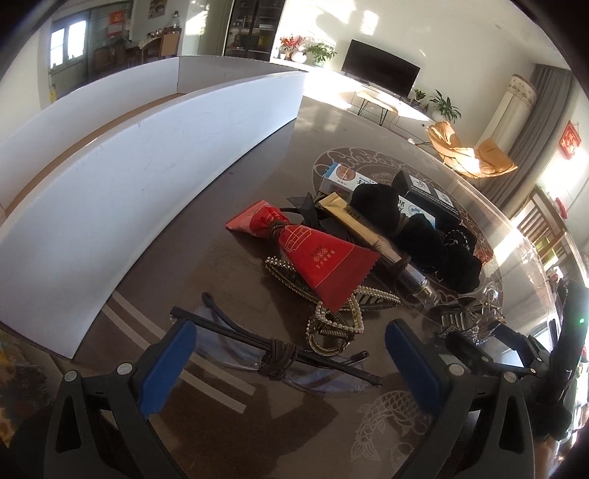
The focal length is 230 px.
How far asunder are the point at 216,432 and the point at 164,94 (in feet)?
1.891

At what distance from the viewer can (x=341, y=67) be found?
2.004 metres

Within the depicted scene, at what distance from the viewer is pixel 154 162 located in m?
0.125

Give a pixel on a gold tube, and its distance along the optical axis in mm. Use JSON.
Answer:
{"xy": [353, 221], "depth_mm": 180}

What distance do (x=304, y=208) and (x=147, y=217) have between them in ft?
0.442

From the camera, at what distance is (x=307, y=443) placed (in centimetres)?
9.6

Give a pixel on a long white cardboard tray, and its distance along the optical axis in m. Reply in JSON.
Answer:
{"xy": [155, 158], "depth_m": 0.123}

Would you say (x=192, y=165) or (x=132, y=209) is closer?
(x=132, y=209)

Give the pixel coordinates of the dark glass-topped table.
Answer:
[258,435]

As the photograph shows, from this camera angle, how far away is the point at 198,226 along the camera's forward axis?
6.83 inches

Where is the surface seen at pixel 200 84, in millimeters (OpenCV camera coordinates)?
(-178, -345, 336)

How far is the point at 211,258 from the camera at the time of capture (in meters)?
0.159

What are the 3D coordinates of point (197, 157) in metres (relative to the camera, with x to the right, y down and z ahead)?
(-0.078, -0.083, 0.170)

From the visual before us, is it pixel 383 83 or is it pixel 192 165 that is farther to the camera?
pixel 383 83

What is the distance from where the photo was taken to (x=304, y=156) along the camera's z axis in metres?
0.272

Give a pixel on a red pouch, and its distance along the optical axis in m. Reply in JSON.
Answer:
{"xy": [313, 254], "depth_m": 0.142}

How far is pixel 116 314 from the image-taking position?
11.6 centimetres

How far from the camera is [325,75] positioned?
6.754ft

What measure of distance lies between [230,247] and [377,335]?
127 millimetres

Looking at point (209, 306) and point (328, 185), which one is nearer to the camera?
point (209, 306)

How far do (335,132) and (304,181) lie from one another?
0.630ft
